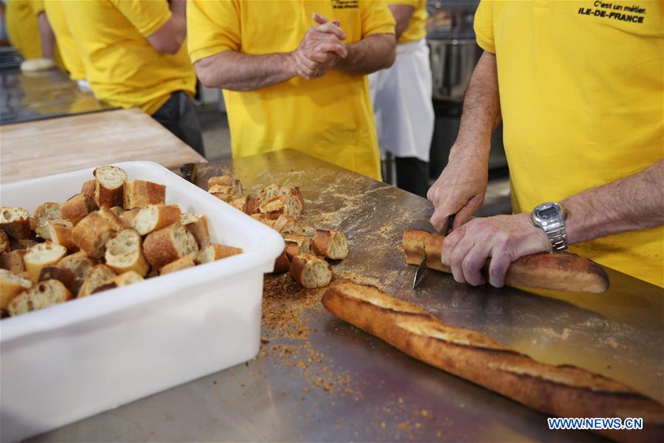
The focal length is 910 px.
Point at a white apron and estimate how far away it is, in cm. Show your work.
Location: (404, 102)
Opposite edges: (403, 156), (406, 43)
Size in the image = sqrt((406 - 403)**2 + (156 - 43)**2) = 113 px
Physical size ~ 41.3 cm
Distance = focal length * physical size / size in the image = 910 * 41.3 / 113 = 332.6 cm
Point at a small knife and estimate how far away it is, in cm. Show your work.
Location: (423, 263)
Opposite edges: (412, 288), (454, 214)
Size in the image = sqrt((454 - 412)**2 + (288 - 214)**2) = 85 px
Physical size ~ 12.0 cm
Distance = focal length * physical size / size in the image = 910 * 12.0 / 85 = 128.5 cm
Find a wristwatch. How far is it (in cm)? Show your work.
Location: (551, 224)
Opposite edges: (542, 203), (563, 249)
Size in the image = sqrt((563 - 542)**2 + (249 - 203)**2) = 51 px
Physical size ~ 7.0 cm
Distance = focal length * physical size / size in the image = 910 * 7.0 / 51 = 124.9 cm
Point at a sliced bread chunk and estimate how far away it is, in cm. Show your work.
Location: (39, 297)
Opposite edges: (7, 308), (66, 288)
Size in the image = sqrt((66 - 7)**2 + (308 - 288)**2) = 62 px
Physical size ~ 7.3 cm
Distance = focal length * physical size / size in the image = 910 * 7.3 / 62 = 107.1 cm
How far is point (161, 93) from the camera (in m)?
2.77
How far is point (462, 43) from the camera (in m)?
3.32
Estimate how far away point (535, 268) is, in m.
1.21
